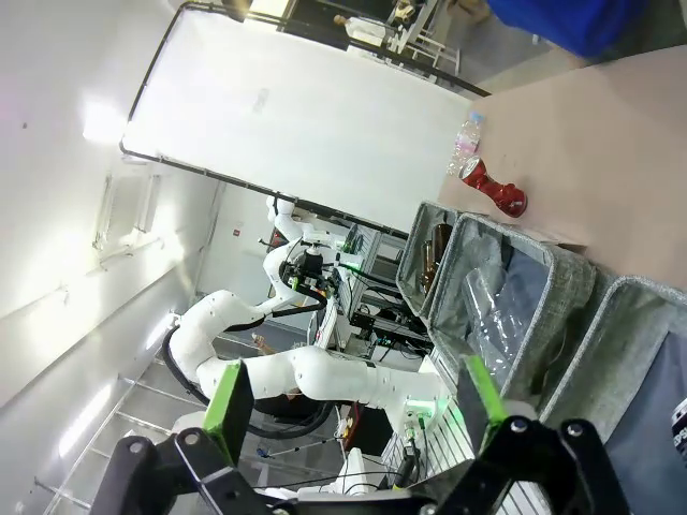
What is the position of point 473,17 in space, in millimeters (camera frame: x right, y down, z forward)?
(1342, -2592, 3327)

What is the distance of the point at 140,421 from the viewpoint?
3071 mm

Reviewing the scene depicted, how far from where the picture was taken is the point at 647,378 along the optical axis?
0.290 m

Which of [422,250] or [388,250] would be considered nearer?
[422,250]

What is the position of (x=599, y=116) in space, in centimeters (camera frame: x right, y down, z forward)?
(38.2, -22.5, 46.7)

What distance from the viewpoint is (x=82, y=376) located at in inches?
98.24

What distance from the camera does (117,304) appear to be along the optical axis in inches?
113.80

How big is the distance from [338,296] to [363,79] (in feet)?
4.563

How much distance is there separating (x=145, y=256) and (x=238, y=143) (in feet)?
6.629

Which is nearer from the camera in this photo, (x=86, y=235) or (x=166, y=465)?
(x=166, y=465)

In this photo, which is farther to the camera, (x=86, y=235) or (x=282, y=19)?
(x=86, y=235)

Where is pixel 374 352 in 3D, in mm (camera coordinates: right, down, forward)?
(189, 561, 2490)

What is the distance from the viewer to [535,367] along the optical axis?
0.403 metres

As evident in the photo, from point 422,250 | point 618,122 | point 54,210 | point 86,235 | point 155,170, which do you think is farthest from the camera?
point 155,170

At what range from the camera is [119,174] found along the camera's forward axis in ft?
8.101

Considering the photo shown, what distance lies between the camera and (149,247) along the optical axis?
337.1 cm

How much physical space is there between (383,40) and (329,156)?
118.74 inches

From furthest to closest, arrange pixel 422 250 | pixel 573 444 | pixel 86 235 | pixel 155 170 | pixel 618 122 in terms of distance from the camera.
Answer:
1. pixel 155 170
2. pixel 86 235
3. pixel 422 250
4. pixel 618 122
5. pixel 573 444

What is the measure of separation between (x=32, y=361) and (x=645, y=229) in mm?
2683

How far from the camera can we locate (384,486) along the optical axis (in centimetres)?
100.8

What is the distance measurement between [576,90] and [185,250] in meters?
4.537

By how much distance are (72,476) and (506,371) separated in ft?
10.758

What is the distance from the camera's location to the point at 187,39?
174.7cm
